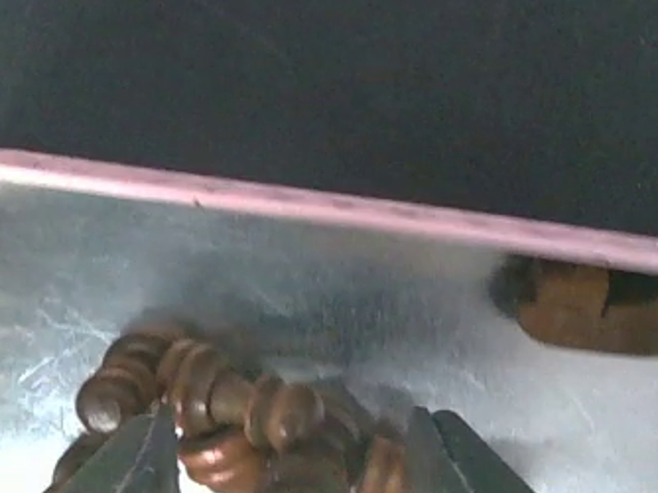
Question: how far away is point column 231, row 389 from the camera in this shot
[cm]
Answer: about 12.6 cm

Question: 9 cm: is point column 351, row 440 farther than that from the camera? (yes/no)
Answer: yes

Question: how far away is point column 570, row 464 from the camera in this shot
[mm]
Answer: about 142 mm

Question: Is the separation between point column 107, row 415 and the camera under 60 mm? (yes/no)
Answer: no

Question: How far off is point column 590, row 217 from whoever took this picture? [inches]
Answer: about 5.5 in

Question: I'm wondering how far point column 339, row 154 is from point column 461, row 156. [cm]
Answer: about 2.2 cm

